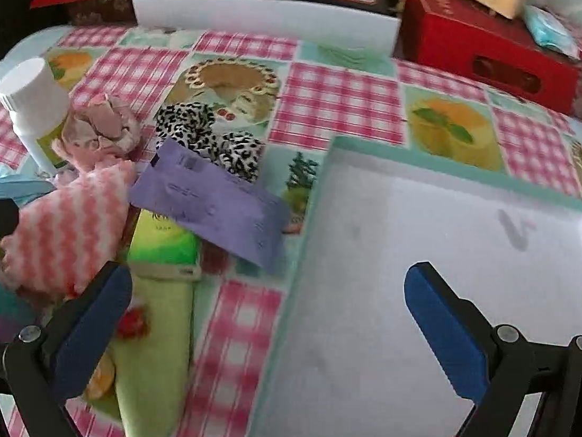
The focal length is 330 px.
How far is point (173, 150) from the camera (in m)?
0.208
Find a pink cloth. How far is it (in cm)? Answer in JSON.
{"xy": [68, 232], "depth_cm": 17.6}
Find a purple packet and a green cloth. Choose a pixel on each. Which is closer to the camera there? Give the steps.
Purple packet: pixel (230, 212), depth ≈ 19.8 cm
Green cloth: pixel (150, 385), depth ≈ 14.4 cm
Depths: 14.4 < 19.8
Closer: green cloth
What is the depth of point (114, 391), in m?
0.147
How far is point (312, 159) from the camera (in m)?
0.263
